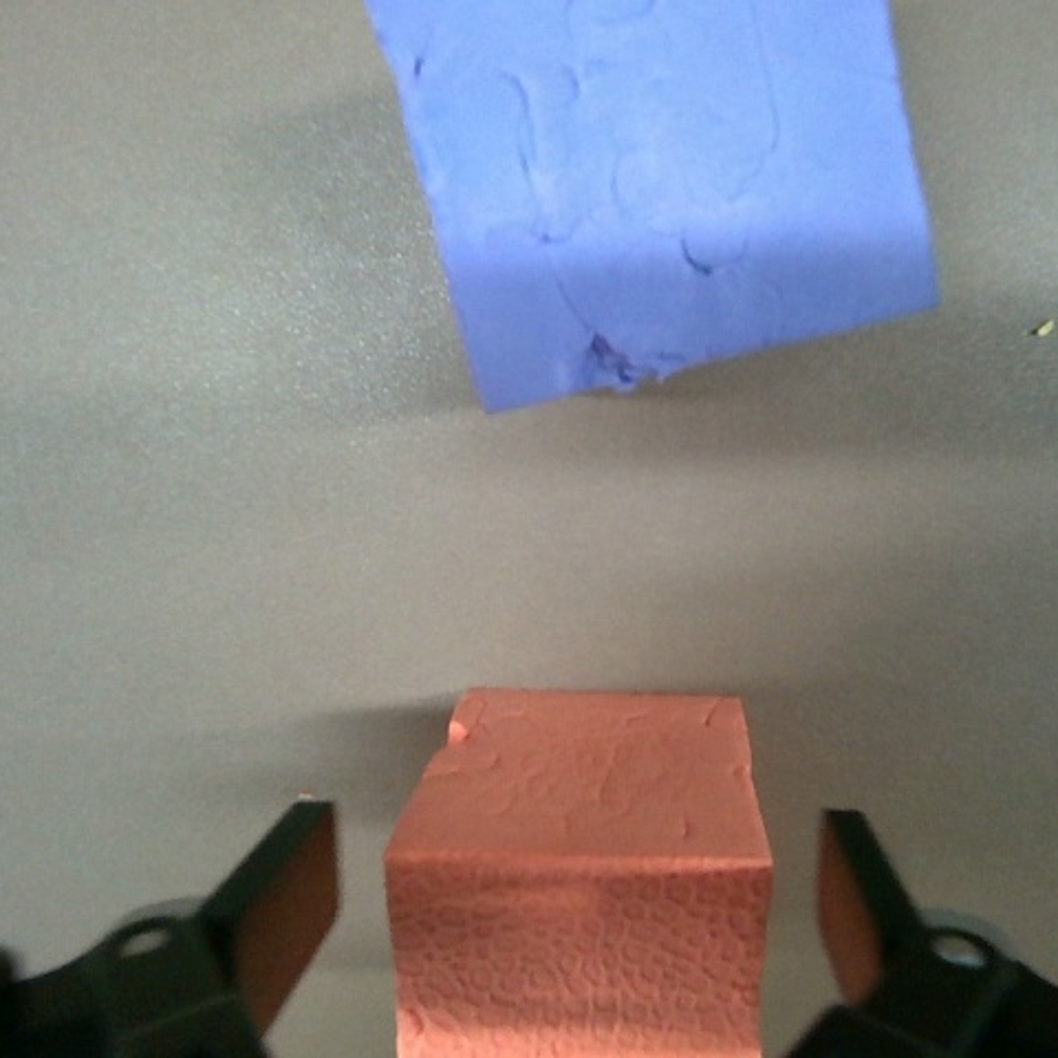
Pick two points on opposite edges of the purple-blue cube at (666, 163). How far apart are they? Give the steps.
Actual span ≈ 6.1 cm
Edges: (430, 207), (907, 119)
Span in pixels = √((907 − 430)² + (207 − 119)²) = 485 px
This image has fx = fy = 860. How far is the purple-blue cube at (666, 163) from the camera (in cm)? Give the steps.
Distance from the camera = focal length × actual span ÷ span in pixels = 860 × 6.1 ÷ 485 = 10.8 cm
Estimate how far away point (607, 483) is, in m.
0.174
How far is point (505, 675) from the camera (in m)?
0.183
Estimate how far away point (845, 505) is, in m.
0.174
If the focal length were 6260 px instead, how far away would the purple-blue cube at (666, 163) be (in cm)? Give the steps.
Distance from the camera = focal length × actual span ÷ span in pixels = 6260 × 6.1 ÷ 485 = 78.7 cm
